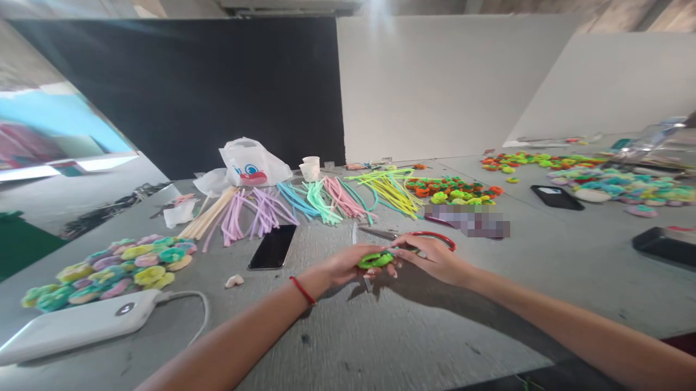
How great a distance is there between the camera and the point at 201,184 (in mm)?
703

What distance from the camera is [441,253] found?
0.255 meters

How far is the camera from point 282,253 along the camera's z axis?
14.31 inches

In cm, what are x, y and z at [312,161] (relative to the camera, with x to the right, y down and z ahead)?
(-14.3, -19.5, 72.8)

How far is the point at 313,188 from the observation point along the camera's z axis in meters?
0.603

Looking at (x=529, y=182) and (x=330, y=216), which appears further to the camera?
(x=529, y=182)

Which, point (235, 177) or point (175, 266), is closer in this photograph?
point (175, 266)

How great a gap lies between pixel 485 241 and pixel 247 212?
637 millimetres

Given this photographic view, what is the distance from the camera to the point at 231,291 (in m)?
0.304

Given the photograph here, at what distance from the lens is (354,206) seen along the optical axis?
50.4cm

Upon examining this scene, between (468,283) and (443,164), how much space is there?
0.734m

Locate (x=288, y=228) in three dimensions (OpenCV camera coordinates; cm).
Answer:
(-14.5, 11.0, 43.2)

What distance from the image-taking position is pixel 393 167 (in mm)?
774

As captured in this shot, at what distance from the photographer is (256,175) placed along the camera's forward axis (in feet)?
2.160

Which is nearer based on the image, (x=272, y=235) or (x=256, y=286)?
(x=256, y=286)

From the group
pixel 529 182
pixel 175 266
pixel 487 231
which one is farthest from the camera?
pixel 529 182

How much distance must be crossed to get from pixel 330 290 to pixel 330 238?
140 mm

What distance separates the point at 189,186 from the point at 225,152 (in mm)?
304

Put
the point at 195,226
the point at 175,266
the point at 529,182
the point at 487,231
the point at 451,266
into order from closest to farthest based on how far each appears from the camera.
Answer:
the point at 451,266 → the point at 175,266 → the point at 487,231 → the point at 195,226 → the point at 529,182

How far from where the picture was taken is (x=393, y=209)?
0.497 m

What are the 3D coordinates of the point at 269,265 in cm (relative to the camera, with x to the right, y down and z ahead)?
(-15.3, 18.3, 34.0)

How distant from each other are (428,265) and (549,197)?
58.0 cm

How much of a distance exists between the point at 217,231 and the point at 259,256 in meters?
0.191
